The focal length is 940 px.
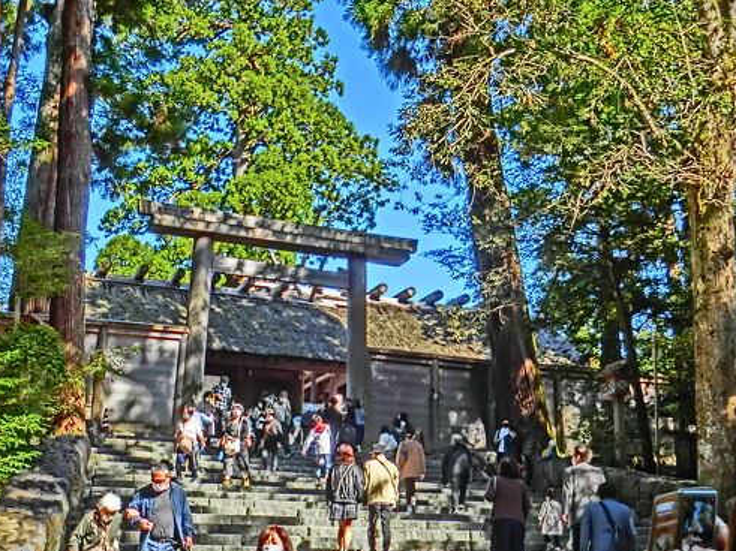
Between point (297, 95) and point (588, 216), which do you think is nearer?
point (588, 216)

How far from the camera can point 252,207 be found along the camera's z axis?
28.1 m

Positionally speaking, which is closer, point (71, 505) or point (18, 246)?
point (71, 505)

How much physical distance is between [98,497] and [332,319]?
1675 cm

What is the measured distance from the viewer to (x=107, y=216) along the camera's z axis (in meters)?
28.3

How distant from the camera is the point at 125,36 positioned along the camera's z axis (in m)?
27.8

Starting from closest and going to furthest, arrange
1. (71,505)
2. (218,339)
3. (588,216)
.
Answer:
1. (71,505)
2. (588,216)
3. (218,339)

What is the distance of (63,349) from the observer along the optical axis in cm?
1558

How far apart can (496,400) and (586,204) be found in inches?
352

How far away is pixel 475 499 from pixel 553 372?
1235cm

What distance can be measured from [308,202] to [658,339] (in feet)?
37.5

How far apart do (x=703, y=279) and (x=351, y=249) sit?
10.1 metres

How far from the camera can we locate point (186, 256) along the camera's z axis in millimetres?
29449

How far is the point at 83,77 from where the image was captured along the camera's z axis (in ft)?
59.8

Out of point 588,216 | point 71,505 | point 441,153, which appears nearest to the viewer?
point 71,505

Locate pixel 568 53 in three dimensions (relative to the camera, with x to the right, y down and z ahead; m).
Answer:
(2.77, -3.08, 13.09)

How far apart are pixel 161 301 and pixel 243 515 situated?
49.4 ft

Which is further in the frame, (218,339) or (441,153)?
(218,339)

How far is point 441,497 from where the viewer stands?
16.3 metres

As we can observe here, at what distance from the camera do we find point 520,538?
10481mm

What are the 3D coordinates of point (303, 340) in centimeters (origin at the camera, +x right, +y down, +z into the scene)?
(-190, 192, 2774)

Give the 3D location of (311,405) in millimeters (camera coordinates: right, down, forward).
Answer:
(-1637, 3721, 26972)

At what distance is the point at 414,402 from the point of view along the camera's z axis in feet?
91.3
